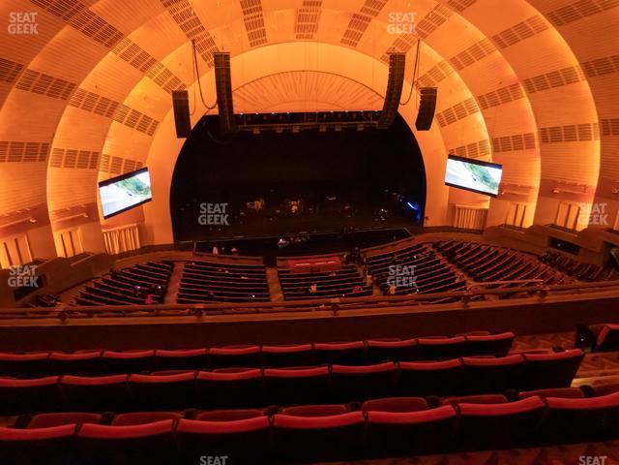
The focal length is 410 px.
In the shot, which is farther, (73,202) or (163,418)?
(73,202)

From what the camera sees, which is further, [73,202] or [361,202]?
[361,202]

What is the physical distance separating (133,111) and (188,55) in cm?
308

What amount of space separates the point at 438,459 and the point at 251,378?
5.86 feet

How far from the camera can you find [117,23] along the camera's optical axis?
11.2m

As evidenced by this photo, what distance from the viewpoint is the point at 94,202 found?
15469 millimetres

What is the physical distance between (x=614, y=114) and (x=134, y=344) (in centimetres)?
1439

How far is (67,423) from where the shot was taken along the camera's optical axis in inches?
141

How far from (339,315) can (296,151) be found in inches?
671

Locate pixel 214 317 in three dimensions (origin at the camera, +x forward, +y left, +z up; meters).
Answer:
(5.34, 1.23, -1.09)

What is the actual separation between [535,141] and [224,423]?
17.5 meters

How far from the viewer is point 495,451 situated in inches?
138

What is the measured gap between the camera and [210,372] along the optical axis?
4133mm

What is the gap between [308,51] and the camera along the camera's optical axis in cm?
1709

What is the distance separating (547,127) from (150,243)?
1688cm

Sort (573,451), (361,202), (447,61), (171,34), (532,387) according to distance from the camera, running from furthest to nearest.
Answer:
(361,202)
(447,61)
(171,34)
(532,387)
(573,451)

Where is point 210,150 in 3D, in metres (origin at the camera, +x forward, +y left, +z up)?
(20.36, 4.89, 4.03)

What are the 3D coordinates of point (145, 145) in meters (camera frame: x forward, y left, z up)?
(17.31, 6.87, 3.63)

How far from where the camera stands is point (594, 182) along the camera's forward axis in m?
14.7

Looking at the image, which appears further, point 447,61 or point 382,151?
point 382,151

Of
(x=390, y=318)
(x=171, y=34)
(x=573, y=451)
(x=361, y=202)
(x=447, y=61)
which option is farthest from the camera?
(x=361, y=202)

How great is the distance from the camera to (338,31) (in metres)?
16.1

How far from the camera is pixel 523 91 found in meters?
15.4
